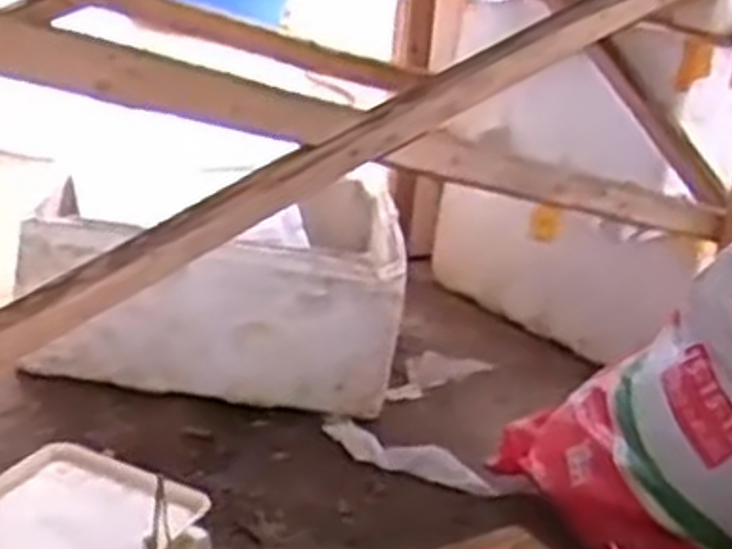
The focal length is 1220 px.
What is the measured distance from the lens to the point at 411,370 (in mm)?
1984

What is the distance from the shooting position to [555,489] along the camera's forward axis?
1589 millimetres

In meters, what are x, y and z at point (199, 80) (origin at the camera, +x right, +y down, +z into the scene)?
(-0.165, -0.191, 1.193)

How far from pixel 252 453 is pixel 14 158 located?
102.8 centimetres

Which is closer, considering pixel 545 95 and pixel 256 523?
pixel 256 523

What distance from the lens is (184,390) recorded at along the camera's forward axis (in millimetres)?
1808

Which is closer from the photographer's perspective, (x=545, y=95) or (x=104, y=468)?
(x=104, y=468)

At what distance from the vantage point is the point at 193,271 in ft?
5.73

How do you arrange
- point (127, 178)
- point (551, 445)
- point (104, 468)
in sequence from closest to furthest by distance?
1. point (104, 468)
2. point (551, 445)
3. point (127, 178)

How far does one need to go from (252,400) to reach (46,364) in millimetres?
310

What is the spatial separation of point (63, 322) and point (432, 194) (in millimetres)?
1199

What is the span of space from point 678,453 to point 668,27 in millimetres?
724

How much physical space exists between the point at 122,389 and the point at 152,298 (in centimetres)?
15.5

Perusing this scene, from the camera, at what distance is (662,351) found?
4.783 ft

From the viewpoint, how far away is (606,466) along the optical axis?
150.2 centimetres

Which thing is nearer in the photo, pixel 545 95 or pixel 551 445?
pixel 551 445

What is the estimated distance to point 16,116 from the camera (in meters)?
2.45

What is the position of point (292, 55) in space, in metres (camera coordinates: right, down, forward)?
(-0.120, -0.347, 1.939)

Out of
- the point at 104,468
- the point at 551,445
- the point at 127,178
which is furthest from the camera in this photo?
the point at 127,178

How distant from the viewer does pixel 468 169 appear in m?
1.34

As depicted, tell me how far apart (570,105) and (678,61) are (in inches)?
6.80

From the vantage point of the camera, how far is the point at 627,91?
6.085ft

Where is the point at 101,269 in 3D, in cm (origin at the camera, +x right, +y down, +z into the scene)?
(-26.2, -0.5, 118.9)
